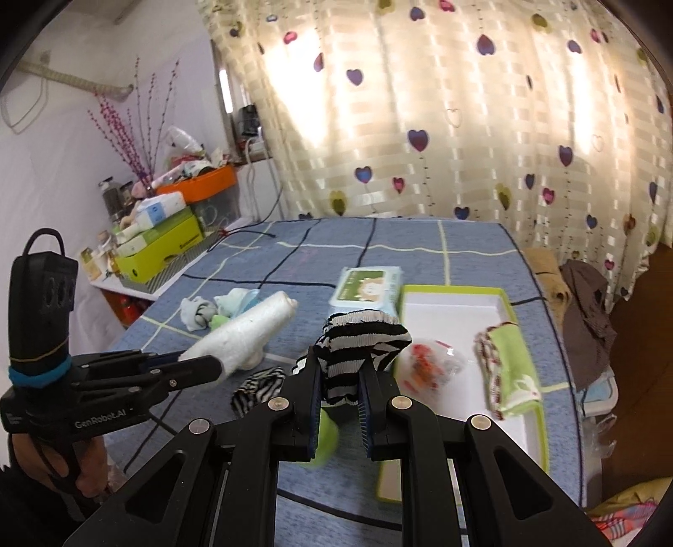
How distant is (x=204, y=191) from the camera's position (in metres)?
0.71

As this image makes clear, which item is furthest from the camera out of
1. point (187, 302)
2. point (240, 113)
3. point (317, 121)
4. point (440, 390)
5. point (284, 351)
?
point (240, 113)

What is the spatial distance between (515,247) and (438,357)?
361 millimetres

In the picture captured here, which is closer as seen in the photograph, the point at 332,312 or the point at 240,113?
the point at 332,312

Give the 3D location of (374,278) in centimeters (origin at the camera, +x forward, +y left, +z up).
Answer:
(33.5, -5.1, 1.0)

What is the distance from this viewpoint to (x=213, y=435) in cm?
6.4

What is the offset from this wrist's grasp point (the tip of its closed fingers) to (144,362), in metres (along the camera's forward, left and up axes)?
(0.022, 0.147, -0.022)

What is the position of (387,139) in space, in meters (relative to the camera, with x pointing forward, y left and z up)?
(0.601, -0.138, 0.389)

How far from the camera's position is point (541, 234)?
599 millimetres

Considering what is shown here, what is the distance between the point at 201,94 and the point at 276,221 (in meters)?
0.61

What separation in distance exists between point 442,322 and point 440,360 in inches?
3.55

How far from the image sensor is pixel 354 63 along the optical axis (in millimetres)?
478

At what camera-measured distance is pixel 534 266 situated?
49.9cm

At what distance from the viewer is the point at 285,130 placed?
0.63 metres

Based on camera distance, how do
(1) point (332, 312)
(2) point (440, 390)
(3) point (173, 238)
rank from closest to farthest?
(2) point (440, 390) → (1) point (332, 312) → (3) point (173, 238)

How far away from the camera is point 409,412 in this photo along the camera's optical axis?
73 mm

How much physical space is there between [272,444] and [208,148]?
102.5 cm

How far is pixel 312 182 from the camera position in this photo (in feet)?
2.32

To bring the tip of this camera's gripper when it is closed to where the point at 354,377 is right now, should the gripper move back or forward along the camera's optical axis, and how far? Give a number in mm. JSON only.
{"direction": "back", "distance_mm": 26}

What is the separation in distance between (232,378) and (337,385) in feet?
0.85

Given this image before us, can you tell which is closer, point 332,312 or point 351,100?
point 332,312

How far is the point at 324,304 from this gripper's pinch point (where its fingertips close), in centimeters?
27.7

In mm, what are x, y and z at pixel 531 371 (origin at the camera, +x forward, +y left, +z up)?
(192, -193, -84)

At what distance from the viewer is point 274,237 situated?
66.8 cm

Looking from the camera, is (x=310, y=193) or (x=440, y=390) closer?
(x=440, y=390)

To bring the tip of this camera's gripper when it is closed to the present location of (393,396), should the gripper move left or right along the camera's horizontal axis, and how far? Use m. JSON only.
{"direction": "right", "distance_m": 0.019}

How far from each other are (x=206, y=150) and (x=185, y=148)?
0.359ft
